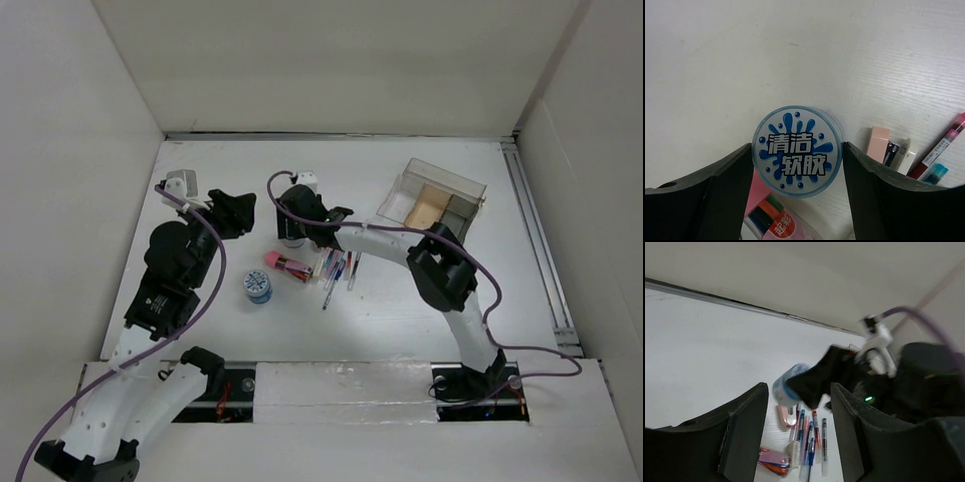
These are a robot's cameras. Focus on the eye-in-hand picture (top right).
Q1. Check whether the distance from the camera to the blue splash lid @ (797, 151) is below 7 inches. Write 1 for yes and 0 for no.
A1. 1

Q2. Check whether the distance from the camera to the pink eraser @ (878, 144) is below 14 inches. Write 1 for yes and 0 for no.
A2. 1

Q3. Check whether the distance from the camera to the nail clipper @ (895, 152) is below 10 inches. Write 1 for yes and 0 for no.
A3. 1

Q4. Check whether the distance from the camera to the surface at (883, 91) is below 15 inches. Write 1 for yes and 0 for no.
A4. 1

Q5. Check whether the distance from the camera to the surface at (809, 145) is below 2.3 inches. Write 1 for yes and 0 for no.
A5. 0

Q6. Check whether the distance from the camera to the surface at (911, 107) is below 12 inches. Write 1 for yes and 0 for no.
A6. 1

